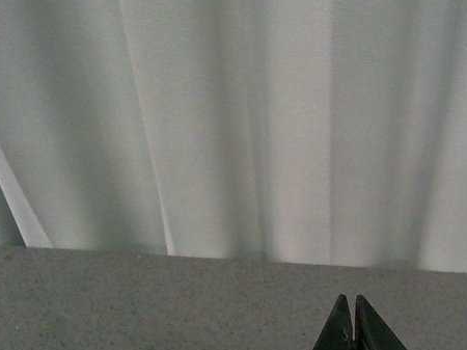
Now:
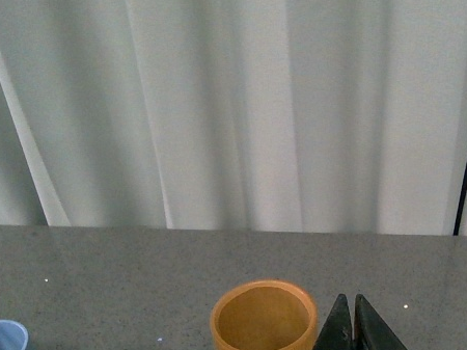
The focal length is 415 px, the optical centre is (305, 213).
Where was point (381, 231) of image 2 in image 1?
[424, 265]
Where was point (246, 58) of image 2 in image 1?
[272, 56]
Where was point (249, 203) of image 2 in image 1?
[266, 228]
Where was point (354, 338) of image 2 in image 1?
on the gripper
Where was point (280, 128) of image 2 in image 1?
[311, 144]
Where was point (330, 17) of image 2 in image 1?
[385, 5]
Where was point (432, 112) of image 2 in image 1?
out of view
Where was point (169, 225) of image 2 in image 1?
[170, 252]
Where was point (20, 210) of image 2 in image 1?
out of view
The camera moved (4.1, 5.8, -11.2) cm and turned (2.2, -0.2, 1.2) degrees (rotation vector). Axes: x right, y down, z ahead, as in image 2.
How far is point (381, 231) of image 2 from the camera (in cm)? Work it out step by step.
Match in image 1: (424, 265)
Lens distortion: small
Without the rotation = (424, 265) rotated by (-2.2, 0.2, -1.2) degrees = (427, 279)
Parallax in y = 279 - 231 = 48 px
Pixels from centre = 279 - 213 = 66 px
Depth = (focal length * move down - pixels from centre * move ahead) / parallax = (415 * 5.8 - 66 * (-11.2)) / 48 = (2407 - (-739.2)) / 48 = 3146.2 / 48 = 65.5 cm
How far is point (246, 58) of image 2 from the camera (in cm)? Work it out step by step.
Match in image 1: (272, 56)
Lens distortion: small
Without the rotation = (272, 56) rotated by (-2.2, 0.2, -1.2) degrees = (271, 75)
Parallax in x = 271 - 246 = 25 px
Pixels from centre = 271 - 305 = -34 px
Depth = (focal length * move right - pixels from centre * move ahead) / parallax = (415 * 4.1 - (-34) * (-11.2)) / 25 = (1701.5 - 380.8) / 25 = 1320.7 / 25 = 52.8 cm
